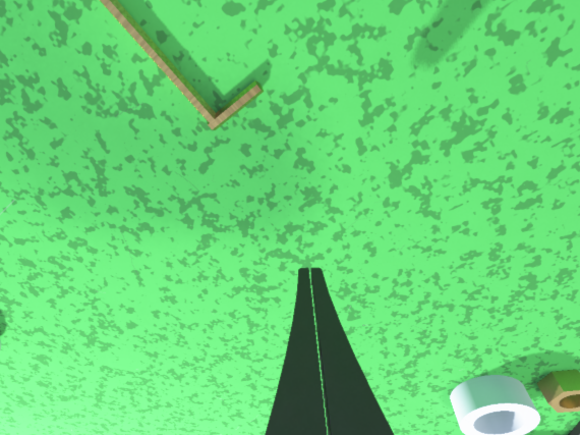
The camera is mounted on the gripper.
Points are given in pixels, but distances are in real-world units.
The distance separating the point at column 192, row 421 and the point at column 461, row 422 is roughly 20.8 centimeters.
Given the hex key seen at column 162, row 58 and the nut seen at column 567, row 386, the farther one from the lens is the nut.
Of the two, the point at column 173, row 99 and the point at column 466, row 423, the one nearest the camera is the point at column 173, row 99.
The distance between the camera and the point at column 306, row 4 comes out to 12.2 centimeters.
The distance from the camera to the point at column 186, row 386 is 26.6 centimeters.
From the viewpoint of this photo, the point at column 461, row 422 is 24.1 centimeters away.
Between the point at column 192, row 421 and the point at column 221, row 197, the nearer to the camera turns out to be the point at column 221, row 197.
